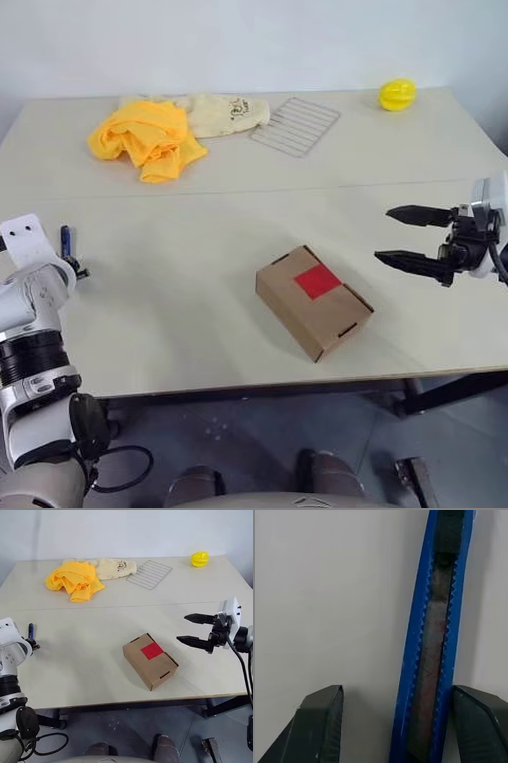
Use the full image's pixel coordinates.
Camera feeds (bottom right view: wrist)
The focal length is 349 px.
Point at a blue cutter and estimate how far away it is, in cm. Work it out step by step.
Position in the image: (433, 650)
Edges: (405, 641), (456, 648)
Apparent size = sqrt((456 - 405)^2 + (648 - 641)^2) = 51 px
Real size ≈ 1.4 cm
Distance = focal length * real size / apparent size = 349 * 1.4 / 51 = 9.6 cm
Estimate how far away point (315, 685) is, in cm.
10.0
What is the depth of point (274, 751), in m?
0.07
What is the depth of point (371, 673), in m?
0.10
